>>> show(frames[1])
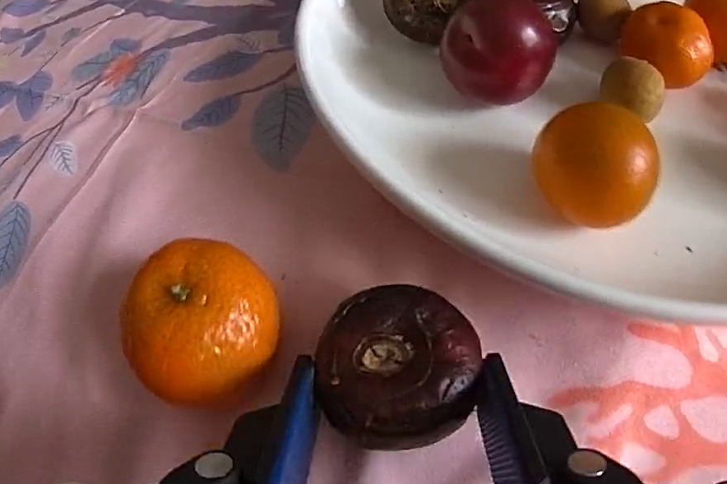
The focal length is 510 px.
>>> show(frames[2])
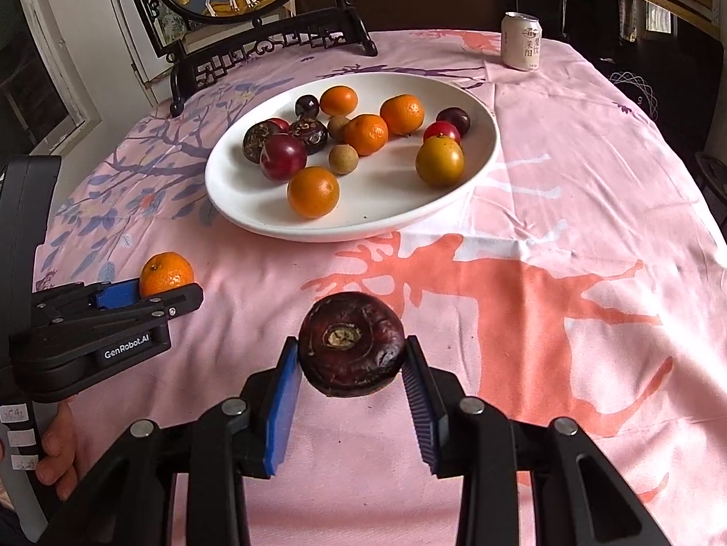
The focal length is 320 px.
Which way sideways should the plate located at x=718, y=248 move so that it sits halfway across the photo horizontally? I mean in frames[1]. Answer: left
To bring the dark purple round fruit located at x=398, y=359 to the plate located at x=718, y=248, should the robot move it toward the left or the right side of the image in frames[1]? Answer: right
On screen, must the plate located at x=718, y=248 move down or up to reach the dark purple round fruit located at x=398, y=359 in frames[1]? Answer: down
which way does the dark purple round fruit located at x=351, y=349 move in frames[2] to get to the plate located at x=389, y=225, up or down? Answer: up
